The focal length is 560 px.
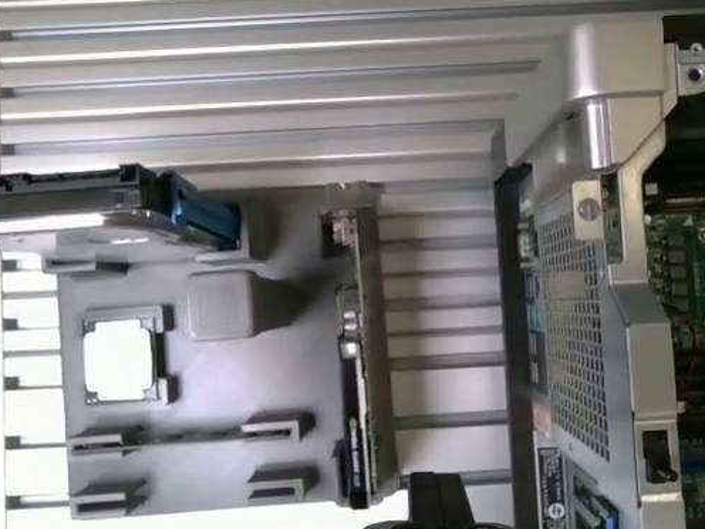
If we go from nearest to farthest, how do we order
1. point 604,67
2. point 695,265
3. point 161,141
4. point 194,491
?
point 604,67, point 695,265, point 194,491, point 161,141

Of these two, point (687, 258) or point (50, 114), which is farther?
point (50, 114)

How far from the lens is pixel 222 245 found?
34.2 cm

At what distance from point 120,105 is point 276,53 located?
115mm

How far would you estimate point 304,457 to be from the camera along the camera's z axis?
370 mm

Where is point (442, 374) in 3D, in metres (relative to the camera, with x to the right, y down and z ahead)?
(0.061, 0.075, 0.374)

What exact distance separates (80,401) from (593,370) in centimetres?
32.2

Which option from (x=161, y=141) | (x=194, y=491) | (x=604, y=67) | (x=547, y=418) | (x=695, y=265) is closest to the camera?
(x=604, y=67)

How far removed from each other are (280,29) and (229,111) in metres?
0.068

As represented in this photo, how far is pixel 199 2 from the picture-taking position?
0.404 meters

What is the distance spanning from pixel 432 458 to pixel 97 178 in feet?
0.869

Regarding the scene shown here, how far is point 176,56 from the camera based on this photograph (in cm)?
40.2

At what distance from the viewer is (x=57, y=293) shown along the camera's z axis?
1.275 ft

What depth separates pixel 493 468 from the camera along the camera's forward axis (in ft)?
1.196

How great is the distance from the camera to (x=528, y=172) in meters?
0.331

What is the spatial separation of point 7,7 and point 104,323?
0.241 m

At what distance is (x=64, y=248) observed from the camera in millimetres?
294

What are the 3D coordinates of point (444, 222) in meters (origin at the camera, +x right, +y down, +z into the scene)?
(0.063, -0.029, 0.380)

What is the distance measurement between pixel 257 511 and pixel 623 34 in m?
0.348

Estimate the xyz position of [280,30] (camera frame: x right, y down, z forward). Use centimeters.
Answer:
(-5.0, -16.4, 39.8)

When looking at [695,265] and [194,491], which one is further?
[194,491]

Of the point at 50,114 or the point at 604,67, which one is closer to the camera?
the point at 604,67

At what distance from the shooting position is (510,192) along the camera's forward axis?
14.16 inches
